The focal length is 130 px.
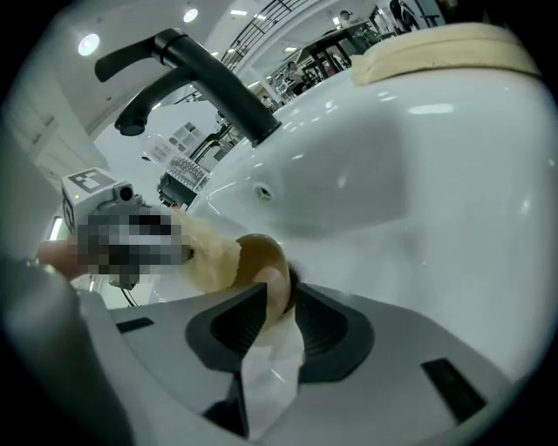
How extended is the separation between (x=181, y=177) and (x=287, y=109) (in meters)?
0.30

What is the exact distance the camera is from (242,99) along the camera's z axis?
0.11 m

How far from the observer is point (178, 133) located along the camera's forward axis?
8.648 feet

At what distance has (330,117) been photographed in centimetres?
8.2

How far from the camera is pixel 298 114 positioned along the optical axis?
0.360 ft

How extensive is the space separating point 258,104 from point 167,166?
27.7cm

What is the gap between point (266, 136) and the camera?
0.13 m

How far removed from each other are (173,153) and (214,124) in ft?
15.62

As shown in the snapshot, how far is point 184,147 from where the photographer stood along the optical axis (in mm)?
2795

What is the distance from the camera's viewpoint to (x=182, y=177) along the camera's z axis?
0.28 meters

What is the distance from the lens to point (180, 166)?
268 mm

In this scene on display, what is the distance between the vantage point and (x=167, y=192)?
1928mm

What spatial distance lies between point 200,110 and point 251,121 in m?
5.24

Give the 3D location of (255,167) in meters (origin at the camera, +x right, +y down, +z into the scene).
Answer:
(-0.025, -0.054, 0.133)

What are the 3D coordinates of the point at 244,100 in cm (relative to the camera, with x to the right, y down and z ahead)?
(-3.7, -12.6, 10.9)

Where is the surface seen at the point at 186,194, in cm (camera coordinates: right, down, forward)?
(-166.7, -42.2, 202.3)
